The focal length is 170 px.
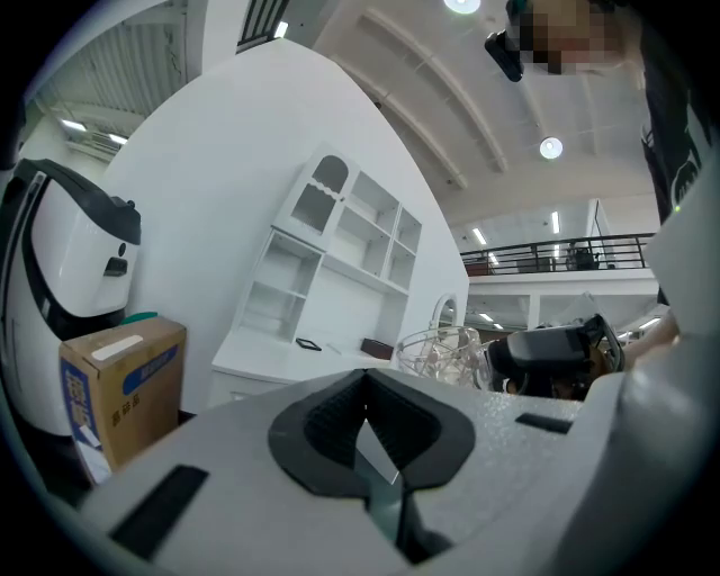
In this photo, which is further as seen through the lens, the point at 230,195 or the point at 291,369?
the point at 230,195

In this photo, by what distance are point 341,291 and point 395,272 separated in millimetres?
475

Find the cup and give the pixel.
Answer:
(451, 352)

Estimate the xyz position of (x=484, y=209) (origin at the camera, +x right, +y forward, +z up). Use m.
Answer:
(3.400, 3.875, 2.161)

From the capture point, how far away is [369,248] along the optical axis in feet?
4.237

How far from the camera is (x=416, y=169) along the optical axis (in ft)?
5.777

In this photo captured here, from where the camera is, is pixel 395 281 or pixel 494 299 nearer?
pixel 395 281

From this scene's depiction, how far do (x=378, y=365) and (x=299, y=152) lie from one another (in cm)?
158.0

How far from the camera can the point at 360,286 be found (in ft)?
4.251

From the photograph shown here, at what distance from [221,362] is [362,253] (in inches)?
44.05

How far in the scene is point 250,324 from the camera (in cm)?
85.1

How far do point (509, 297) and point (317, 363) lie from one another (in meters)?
4.855

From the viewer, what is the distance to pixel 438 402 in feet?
0.200

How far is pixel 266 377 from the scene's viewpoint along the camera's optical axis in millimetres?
396

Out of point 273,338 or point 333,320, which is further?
point 333,320

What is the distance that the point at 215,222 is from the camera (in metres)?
0.763

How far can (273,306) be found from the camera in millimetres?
952

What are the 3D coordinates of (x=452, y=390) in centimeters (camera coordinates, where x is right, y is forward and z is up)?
(4.3, 6.7, -4.9)
